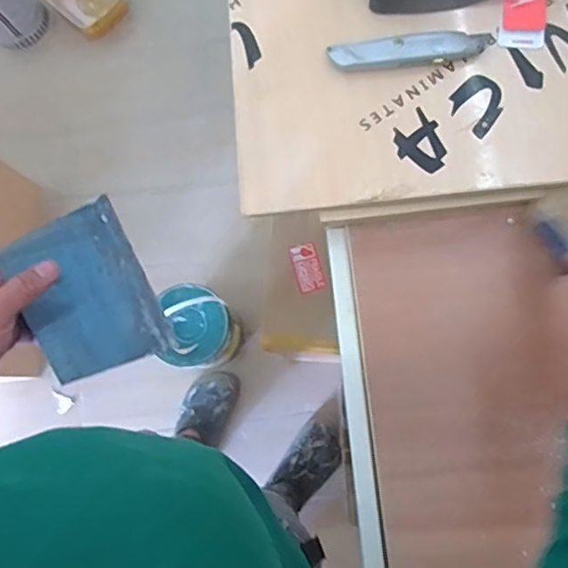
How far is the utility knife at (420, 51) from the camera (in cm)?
56.5
